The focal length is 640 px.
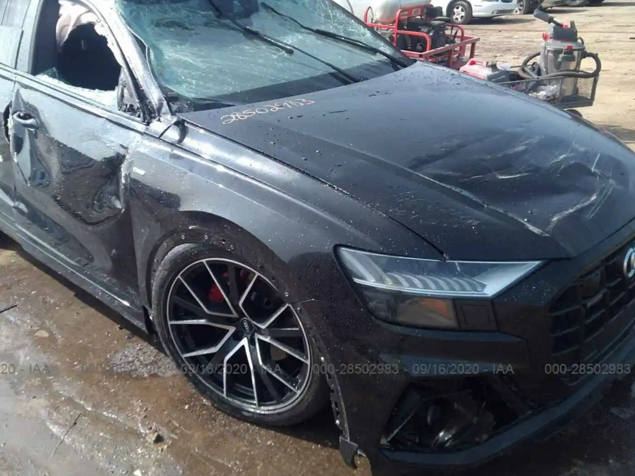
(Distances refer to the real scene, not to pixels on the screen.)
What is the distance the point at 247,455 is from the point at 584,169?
1.69 meters

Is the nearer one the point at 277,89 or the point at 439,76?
the point at 277,89

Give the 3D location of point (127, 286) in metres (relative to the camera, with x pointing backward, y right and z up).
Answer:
(-2.78, -0.83, -0.21)

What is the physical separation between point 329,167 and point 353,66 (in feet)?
4.03

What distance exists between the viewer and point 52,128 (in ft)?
9.54

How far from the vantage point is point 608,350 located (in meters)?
2.22

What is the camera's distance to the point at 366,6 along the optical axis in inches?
305

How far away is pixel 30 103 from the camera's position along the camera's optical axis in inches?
120

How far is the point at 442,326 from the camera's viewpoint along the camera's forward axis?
6.33ft

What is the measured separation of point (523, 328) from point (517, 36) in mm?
14035

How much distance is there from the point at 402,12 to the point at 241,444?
21.4 feet

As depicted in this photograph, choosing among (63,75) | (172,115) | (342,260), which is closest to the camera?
(342,260)

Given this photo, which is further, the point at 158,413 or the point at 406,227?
the point at 158,413

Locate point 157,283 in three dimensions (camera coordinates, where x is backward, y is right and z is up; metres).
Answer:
(-2.57, -0.65, -0.18)

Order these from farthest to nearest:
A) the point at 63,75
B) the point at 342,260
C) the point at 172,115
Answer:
the point at 63,75, the point at 172,115, the point at 342,260

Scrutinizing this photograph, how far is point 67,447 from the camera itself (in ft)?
8.32

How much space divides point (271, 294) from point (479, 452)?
87 cm

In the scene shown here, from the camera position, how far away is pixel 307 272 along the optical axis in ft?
6.70

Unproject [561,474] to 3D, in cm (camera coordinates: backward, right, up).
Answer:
(-238, 89, -85)

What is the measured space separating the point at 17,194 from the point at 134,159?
1157 mm

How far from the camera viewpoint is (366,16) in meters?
7.78

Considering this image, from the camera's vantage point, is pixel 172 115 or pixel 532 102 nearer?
pixel 172 115

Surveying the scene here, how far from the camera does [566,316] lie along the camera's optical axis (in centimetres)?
202
